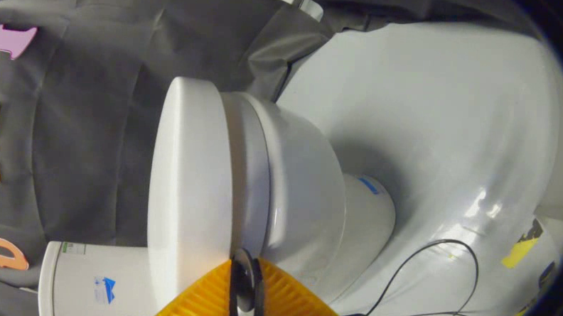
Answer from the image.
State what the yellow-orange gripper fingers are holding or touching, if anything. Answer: possibly touching a white fixture
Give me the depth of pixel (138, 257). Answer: roughly 41.3 cm
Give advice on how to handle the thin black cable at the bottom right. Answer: Move it gently and keep it clear of the gripper so it doesn't snag.
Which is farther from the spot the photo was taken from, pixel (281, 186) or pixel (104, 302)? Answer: pixel (104, 302)
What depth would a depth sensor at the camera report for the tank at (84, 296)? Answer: roughly 24.7 cm
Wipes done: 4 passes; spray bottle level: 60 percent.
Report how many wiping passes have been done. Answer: 4 passes
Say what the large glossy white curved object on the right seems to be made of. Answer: smooth plastic or ceramic
